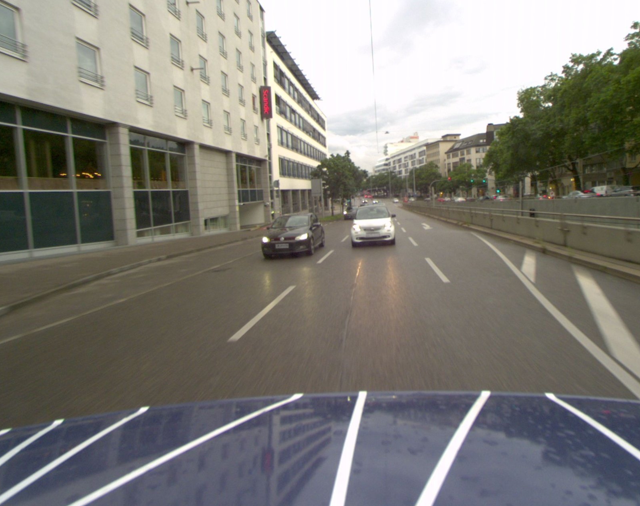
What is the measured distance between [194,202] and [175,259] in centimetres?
1036

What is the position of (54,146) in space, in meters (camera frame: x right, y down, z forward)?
(-12.05, -5.00, 17.98)

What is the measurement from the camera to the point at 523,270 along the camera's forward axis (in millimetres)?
7672

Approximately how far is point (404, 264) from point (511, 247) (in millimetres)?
3915

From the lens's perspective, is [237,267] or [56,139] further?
[56,139]

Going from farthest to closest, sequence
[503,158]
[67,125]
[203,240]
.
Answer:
[503,158]
[203,240]
[67,125]

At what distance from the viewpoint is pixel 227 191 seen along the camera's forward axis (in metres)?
28.3

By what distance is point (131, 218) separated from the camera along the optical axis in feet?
56.6

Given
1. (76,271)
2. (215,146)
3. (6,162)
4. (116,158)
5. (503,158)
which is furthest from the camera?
(503,158)

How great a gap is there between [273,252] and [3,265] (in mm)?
8061

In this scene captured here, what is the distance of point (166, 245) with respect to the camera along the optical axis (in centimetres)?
1734

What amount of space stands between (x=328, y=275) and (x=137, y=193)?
13339 millimetres

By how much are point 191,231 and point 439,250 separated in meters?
16.6

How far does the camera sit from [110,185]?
16695 millimetres

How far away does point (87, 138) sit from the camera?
1539cm

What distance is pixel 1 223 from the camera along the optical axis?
41.0 ft

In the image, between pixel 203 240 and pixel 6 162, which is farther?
pixel 203 240

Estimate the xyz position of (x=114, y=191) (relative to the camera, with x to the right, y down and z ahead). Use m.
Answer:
(-8.75, -2.77, 16.79)

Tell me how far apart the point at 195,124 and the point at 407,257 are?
56.7ft

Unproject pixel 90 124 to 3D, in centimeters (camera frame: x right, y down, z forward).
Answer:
(-923, -531, 1564)

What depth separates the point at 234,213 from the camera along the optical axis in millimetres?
28767

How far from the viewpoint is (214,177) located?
25993 millimetres

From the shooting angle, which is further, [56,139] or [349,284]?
[56,139]
